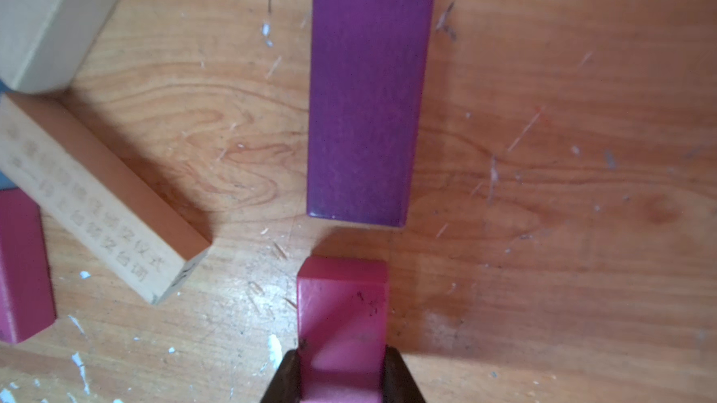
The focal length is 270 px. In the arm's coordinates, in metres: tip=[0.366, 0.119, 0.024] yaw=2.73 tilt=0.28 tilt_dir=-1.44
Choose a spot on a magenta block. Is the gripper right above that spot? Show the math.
Magenta block: pixel (341, 287)
Going straight down, the gripper lands at: (344, 364)
Offset right in the picture: about 0.000 m
Offset up in the picture: about 0.030 m
Picture right, in the arm's axes = (cos(yaw), sin(yaw)) = (cos(2.73), sin(2.73)) = (-0.916, 0.400)
Picture up, in the arm's axes = (-sin(yaw), cos(yaw)) = (-0.400, -0.916)
Move = offset right * picture right + offset up * picture up = 0.000 * (-0.916, 0.400) + 0.030 * (-0.400, -0.916) = (-0.012, -0.027) m
Target = tip + move = (0.366, 0.119) + (-0.012, -0.027) = (0.354, 0.092) m
Length of the move = sqrt((-0.012)^2 + (-0.027)^2) = 0.030 m
Lined up (within 0.02 m)? 0.030 >= 0.02, so no
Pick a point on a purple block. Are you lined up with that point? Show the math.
Purple block: pixel (370, 9)
Going straight down, the gripper lands at: (344, 364)
Offset right in the picture: about 0.007 m
Offset up in the picture: about 0.099 m
Picture right, in the arm's axes = (cos(yaw), sin(yaw)) = (cos(2.73), sin(2.73)) = (-0.916, 0.400)
Picture up, in the arm's axes = (-sin(yaw), cos(yaw)) = (-0.400, -0.916)
Move = offset right * picture right + offset up * picture up = 0.007 * (-0.916, 0.400) + 0.099 * (-0.400, -0.916) = (-0.046, -0.088) m
Target = tip + move = (0.366, 0.119) + (-0.046, -0.088) = (0.320, 0.031) m
Length of the move = sqrt((-0.046)^2 + (-0.088)^2) = 0.099 m
Lined up (within 0.02 m)? 0.099 >= 0.02, so no
